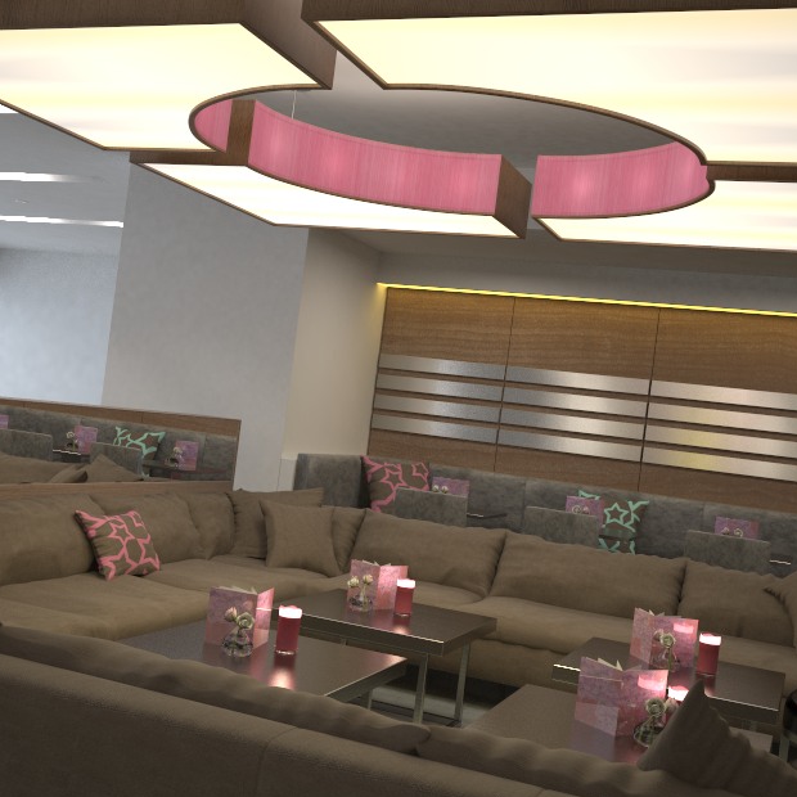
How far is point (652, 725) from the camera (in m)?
2.693
